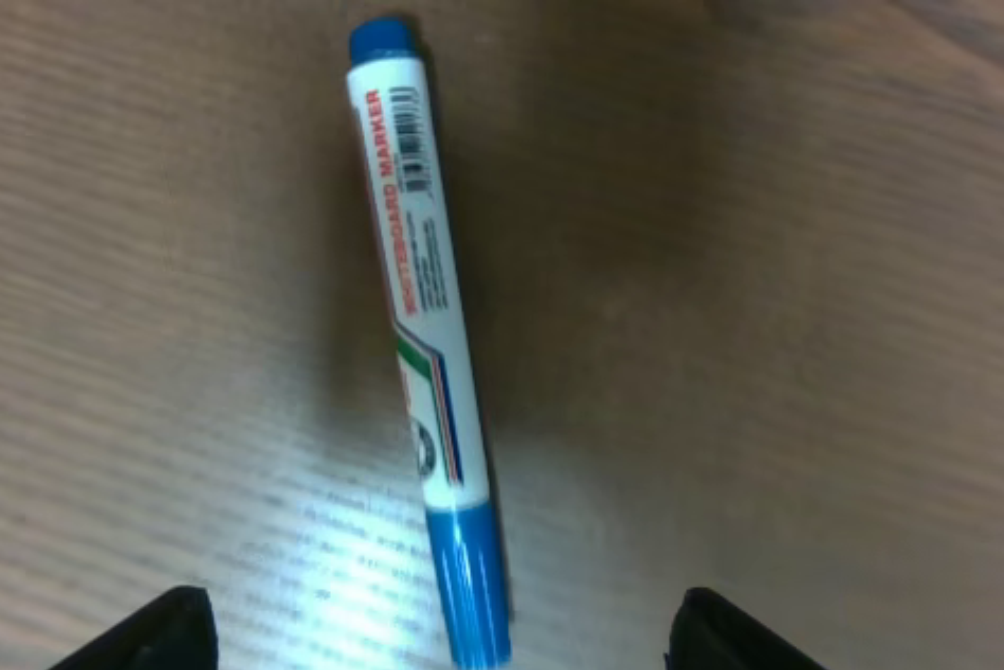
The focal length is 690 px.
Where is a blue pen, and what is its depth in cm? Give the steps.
Pixel: (386, 77)
Opposite edges: (397, 351), (466, 339)
Apparent span = sqrt((466 - 397)**2 + (351 - 339)**2) = 70 px
True span ~ 1.4 cm
Depth = focal length * true span / apparent span = 690 * 1.4 / 70 = 13.8 cm
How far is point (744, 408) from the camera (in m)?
0.16
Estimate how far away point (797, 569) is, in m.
0.16
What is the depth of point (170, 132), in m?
0.15
